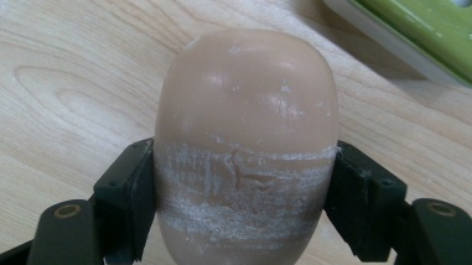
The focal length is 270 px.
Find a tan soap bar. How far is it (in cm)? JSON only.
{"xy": [245, 149], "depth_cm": 7.1}
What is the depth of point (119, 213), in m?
0.066
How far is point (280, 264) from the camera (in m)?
0.084
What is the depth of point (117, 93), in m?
0.132
